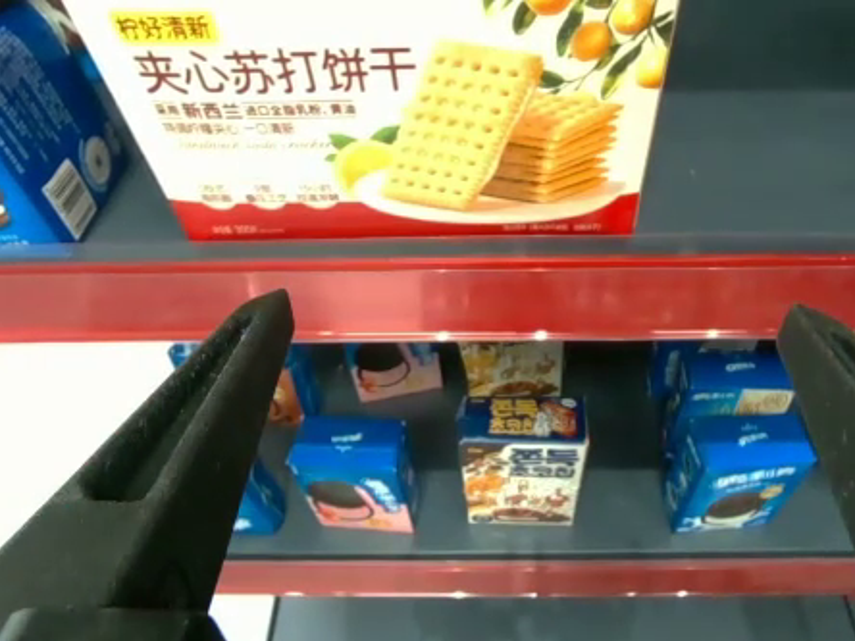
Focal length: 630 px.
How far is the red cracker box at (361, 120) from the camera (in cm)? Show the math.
True size ≈ 20.2 cm
Edges: (128, 120), (653, 120)
Apparent size = 653 - 128 = 525 px
Depth = focal length × true size / apparent size = 630 × 20.2 / 525 = 24.2 cm
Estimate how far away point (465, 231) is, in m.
0.286
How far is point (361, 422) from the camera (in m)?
0.570
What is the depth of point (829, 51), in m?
0.381
